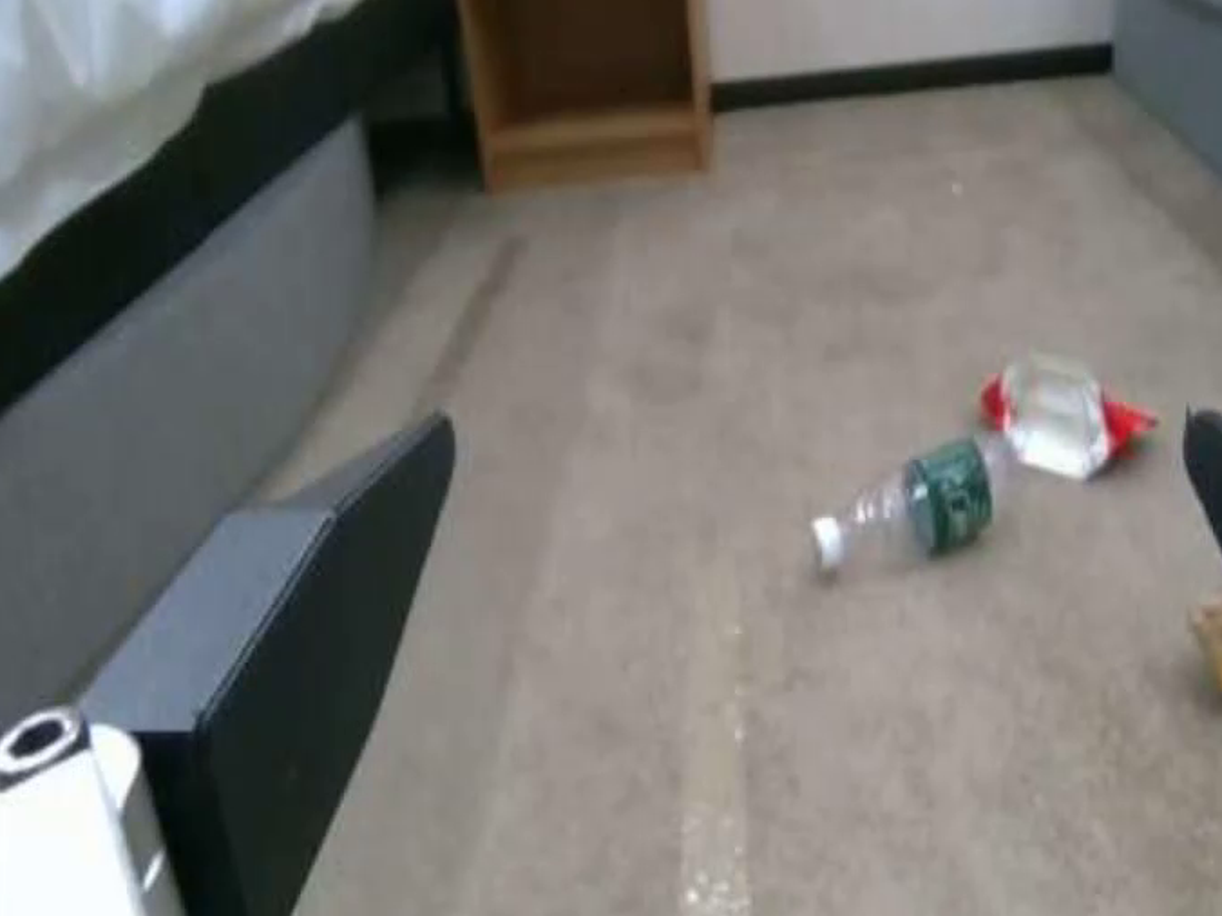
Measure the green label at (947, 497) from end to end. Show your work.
True size ≈ 6.8 cm
Endpoints: (909, 510), (990, 483)
Size in pixels = √((990 − 909)² + (510 − 483)²) = 85 px
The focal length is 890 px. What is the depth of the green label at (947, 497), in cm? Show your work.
Depth = focal length × true size / size in pixels = 890 × 6.8 / 85 = 71.2 cm
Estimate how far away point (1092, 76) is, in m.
1.826
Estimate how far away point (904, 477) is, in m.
0.734
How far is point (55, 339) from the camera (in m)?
0.680
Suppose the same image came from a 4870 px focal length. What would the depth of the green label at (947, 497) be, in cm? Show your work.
Depth = focal length × true size / size in pixels = 4870 × 6.8 / 85 = 389.6 cm
